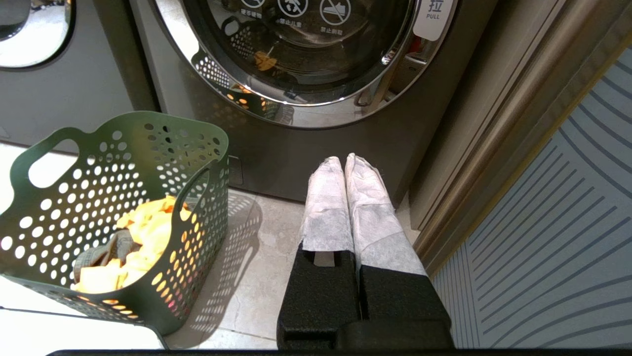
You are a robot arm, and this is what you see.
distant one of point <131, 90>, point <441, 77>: point <131, 90>
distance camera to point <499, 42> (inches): 24.6
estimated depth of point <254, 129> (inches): 32.1
